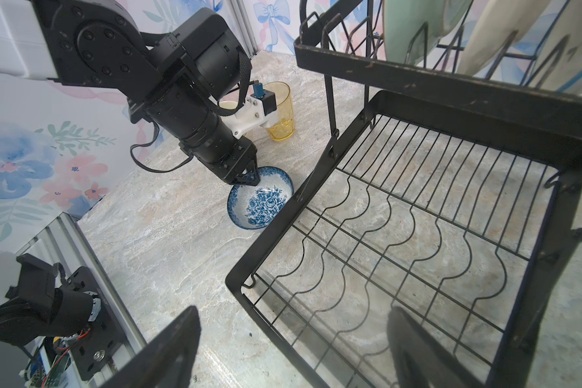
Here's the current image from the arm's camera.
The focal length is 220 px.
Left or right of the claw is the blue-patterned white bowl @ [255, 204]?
left
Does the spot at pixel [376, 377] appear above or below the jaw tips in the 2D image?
below
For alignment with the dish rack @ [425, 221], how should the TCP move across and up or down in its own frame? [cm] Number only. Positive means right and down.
19.9, 9.1
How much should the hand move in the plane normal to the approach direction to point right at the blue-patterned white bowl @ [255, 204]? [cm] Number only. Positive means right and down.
-6.5, 10.6
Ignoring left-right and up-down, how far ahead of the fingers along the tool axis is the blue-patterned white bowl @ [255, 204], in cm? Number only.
28.6
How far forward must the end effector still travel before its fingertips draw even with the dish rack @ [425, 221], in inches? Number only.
8.1
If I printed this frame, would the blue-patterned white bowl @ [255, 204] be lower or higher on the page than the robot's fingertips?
higher
